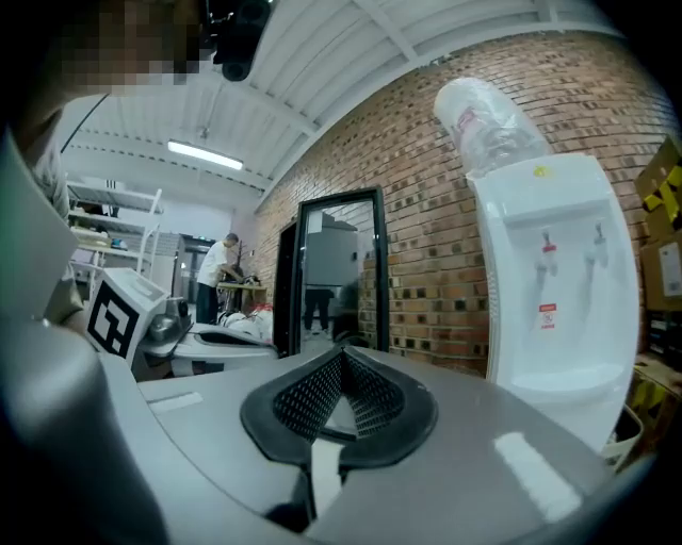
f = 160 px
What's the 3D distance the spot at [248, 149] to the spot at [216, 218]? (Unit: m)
Roughly 1.81 metres in a straight line.
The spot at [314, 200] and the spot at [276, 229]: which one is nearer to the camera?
The spot at [314, 200] is closer.
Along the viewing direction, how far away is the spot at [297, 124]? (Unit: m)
Looks like 1.69 metres.
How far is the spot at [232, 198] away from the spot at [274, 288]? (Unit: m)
Around 3.38 metres.
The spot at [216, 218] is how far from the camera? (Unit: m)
That's 3.07 metres.
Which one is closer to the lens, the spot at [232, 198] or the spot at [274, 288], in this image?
Looks like the spot at [274, 288].
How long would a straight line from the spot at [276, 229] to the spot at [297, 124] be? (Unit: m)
I get 1.53 metres.
